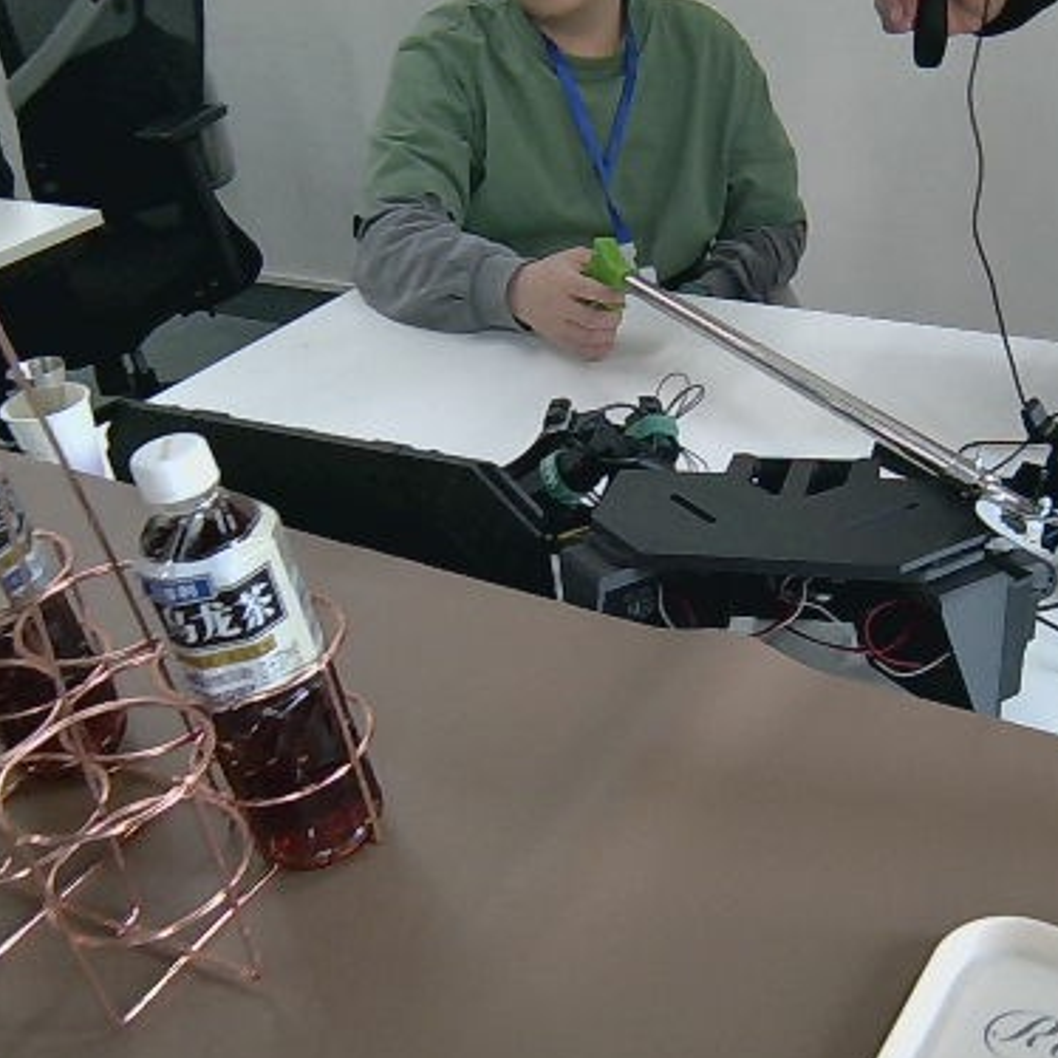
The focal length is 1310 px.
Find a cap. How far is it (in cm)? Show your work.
Location: (173, 468)
Edges: (138, 483), (211, 454)
Size in the image = √((211 − 138)² + (483 − 454)²) = 79 px
True size ≈ 3.0 cm
Distance from the camera = focal length × true size ÷ size in the image = 1310 × 3.0 ÷ 79 = 49.7 cm
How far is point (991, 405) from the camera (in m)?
1.180
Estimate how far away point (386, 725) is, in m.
0.715
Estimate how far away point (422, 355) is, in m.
1.394
